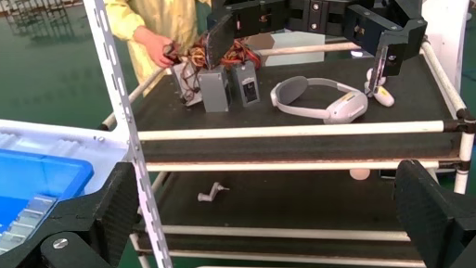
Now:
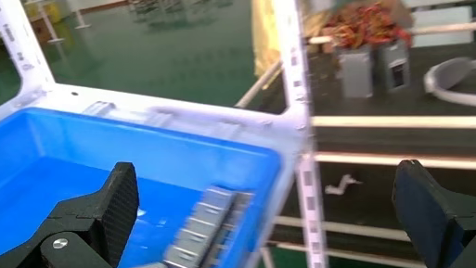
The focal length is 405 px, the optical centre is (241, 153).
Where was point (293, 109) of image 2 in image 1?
[120, 126]
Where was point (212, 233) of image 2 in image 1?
[30, 233]
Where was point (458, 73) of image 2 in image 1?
[298, 89]
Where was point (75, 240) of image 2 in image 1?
on the gripper
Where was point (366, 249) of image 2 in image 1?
[233, 247]
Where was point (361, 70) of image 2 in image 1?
[217, 87]
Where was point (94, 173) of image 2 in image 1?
out of view
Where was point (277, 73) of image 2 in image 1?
[148, 91]
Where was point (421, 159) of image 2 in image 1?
[264, 164]
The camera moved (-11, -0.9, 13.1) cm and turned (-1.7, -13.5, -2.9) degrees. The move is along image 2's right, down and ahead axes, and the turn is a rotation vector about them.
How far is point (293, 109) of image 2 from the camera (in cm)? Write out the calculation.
In image 1: (120, 126)
Lens distortion: small
Without the rotation = (120, 126) rotated by (1.7, 13.5, 2.9) degrees = (220, 112)
Disparity in x = 220 - 293 = -73 px
Pixels from centre = 220 - 241 = -21 px
Depth = (focal length × move right - pixels from centre × move ahead) / disparity = (405 × (-11) - (-21) × 13.1) / (-73) = (-4455 - (-275.1)) / (-73) = -4179.9 / (-73) = 57.3 cm
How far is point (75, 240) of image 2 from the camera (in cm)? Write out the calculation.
In image 1: it moves with the camera, so can't triangulate
Depth by eye ≈ 10.6 cm
